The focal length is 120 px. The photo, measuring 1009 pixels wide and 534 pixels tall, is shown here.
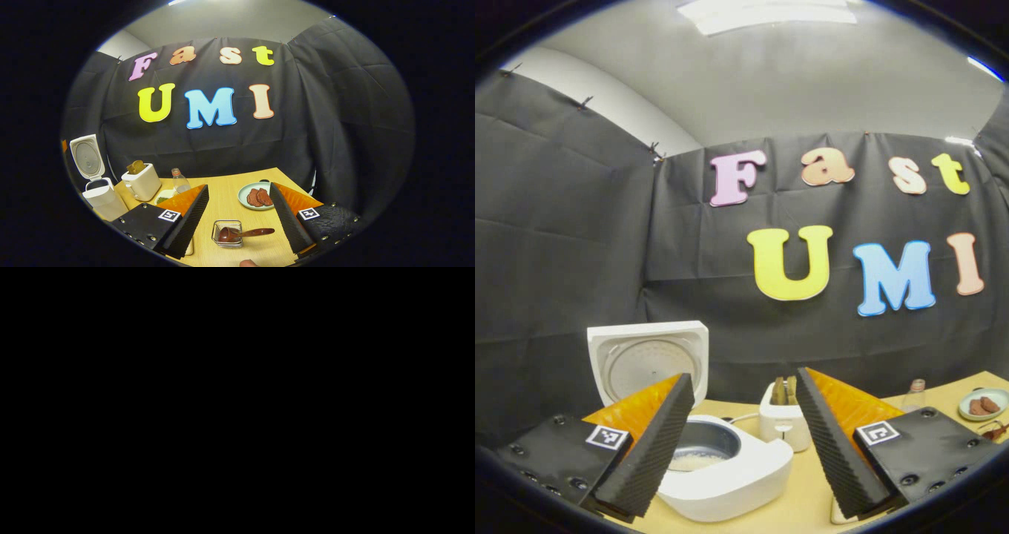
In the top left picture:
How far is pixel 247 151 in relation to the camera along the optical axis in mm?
825

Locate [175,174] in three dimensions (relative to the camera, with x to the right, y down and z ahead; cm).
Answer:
(-21.5, 15.4, 34.9)

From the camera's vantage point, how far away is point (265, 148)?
843 mm

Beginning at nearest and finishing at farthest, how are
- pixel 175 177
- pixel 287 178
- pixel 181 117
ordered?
pixel 175 177 < pixel 287 178 < pixel 181 117

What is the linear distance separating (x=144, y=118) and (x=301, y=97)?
3.916 ft

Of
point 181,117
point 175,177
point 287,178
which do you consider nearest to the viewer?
point 175,177

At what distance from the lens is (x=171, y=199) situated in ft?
0.293

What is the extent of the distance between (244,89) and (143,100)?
30.92 inches

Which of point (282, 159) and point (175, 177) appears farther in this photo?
point (282, 159)

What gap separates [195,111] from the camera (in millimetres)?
756

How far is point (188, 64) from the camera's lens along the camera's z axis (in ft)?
2.348

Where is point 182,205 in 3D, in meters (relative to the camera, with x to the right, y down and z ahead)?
(-0.053, 0.074, 0.085)

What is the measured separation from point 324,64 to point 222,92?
829mm

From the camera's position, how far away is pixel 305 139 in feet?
2.543

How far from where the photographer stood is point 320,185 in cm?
62.0

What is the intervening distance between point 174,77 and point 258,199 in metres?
1.011

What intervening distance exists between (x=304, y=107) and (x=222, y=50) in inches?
34.30

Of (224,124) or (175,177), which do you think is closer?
(175,177)

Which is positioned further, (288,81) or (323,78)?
(288,81)

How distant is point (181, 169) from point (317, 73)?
130.1 centimetres

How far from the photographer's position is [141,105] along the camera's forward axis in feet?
2.136

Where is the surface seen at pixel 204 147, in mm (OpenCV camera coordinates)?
(-229, 93, 783)

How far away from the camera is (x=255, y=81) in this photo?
0.817m
